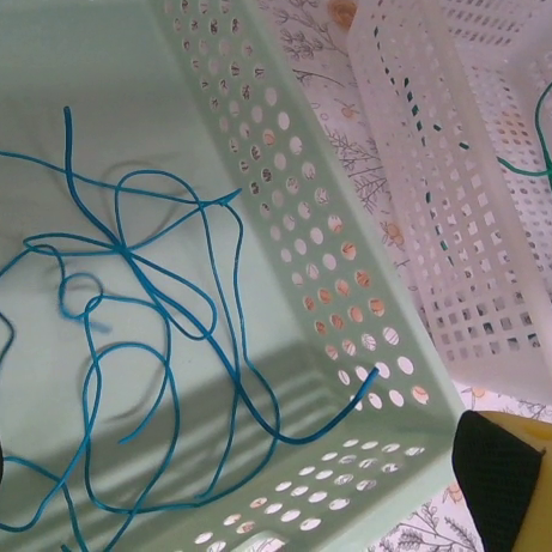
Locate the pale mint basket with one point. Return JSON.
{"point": [309, 218]}
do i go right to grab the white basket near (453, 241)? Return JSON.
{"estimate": true}
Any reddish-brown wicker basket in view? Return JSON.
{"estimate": false}
